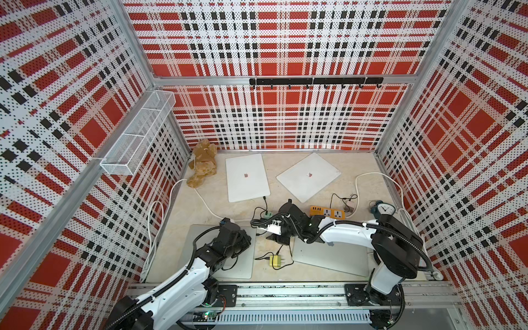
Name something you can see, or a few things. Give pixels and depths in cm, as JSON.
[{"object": "black charger cable yellow adapter", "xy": [275, 261], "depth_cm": 80.9}, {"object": "brown teddy bear", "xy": [204, 164], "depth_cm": 97.1}, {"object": "black hook rail", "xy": [325, 82], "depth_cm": 90.6}]
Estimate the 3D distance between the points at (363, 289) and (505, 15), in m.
0.970
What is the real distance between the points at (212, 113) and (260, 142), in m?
0.328
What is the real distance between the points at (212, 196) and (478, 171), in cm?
107.7
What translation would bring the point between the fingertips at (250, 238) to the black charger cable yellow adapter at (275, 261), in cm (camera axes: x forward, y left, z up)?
-5.5, -10.7, -7.4
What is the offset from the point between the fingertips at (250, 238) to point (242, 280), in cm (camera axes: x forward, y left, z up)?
-7.6, 2.0, -14.1
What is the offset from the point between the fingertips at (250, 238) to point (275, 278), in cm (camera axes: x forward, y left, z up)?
-6.9, -11.0, -13.5
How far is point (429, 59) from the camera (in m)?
0.834
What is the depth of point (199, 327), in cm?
69.0
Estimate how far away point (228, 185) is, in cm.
106.8
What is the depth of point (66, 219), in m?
0.517
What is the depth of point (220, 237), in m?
0.657
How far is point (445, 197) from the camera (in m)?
0.796
